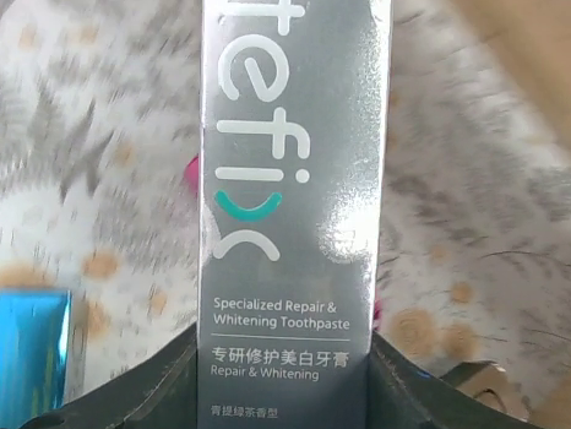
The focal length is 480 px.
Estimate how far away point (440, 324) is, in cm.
37.6
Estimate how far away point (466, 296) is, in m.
0.39
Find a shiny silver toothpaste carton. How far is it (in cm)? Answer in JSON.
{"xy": [294, 56], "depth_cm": 11.1}
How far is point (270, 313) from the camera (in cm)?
11.7
